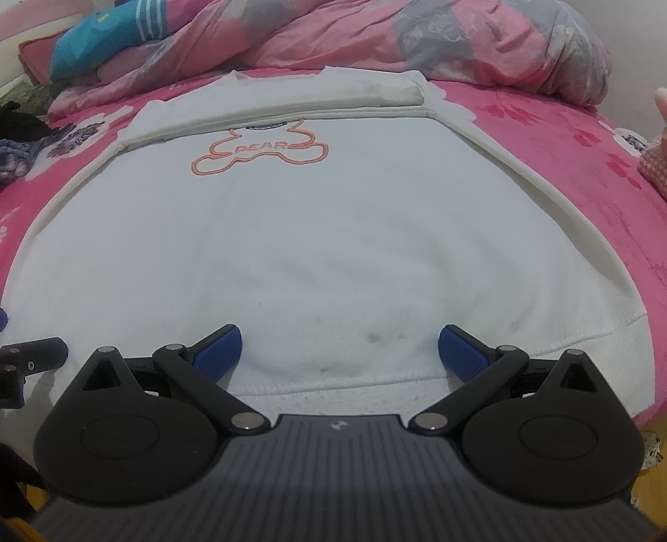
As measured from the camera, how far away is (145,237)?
0.642 ft

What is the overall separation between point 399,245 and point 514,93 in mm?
545

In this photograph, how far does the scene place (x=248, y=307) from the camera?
0.506 ft

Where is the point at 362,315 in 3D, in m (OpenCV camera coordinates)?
(0.012, 0.027, 0.150)

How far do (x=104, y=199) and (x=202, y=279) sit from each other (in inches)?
7.14

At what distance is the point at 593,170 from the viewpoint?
29.0 cm

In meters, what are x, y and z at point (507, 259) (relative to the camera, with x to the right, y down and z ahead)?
(0.103, 0.000, 0.171)

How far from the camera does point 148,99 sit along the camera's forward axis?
0.485m

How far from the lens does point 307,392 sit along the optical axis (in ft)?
0.403

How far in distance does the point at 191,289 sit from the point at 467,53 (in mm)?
580

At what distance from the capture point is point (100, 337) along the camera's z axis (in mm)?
137

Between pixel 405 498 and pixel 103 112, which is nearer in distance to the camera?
pixel 405 498

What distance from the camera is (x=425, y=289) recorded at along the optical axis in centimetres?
15.9

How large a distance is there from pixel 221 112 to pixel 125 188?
156 millimetres

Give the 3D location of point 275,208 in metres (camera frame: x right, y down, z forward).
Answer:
(-0.044, -0.036, 0.214)

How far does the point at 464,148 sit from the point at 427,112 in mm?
94

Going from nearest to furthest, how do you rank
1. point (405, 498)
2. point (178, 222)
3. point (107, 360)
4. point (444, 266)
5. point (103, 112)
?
point (405, 498), point (107, 360), point (444, 266), point (178, 222), point (103, 112)

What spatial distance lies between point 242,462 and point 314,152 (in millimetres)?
267

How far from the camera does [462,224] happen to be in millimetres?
196

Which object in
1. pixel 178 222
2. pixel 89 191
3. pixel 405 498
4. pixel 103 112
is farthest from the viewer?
pixel 103 112

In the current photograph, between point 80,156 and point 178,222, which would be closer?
point 178,222

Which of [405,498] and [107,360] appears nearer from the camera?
[405,498]

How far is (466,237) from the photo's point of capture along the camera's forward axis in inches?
7.35
